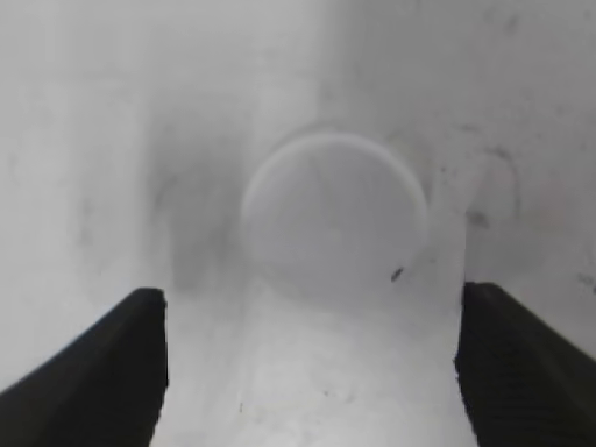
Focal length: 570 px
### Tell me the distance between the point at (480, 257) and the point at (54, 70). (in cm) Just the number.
9.1

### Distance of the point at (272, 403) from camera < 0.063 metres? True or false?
False.

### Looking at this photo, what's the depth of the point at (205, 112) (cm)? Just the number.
11.0

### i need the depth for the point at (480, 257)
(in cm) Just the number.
11.3

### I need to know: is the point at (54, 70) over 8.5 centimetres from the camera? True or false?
True.

